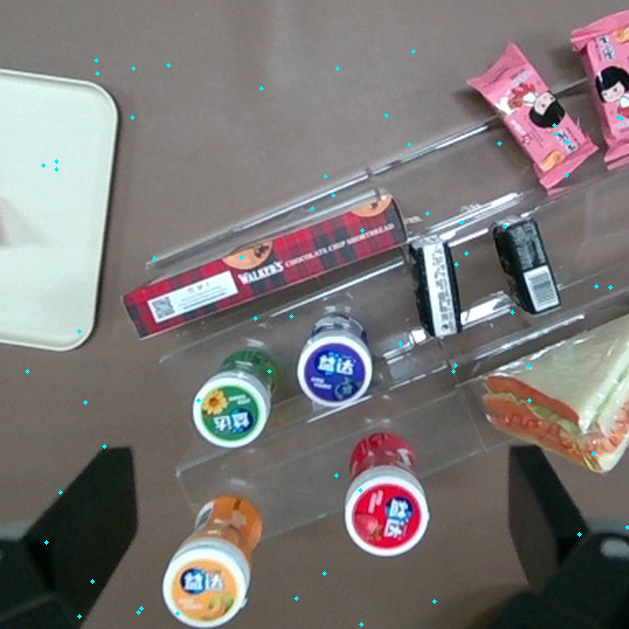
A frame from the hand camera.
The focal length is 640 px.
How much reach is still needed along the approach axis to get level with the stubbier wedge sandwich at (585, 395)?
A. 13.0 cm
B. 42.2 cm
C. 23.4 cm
C.
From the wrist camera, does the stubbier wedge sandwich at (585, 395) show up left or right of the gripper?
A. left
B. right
B.
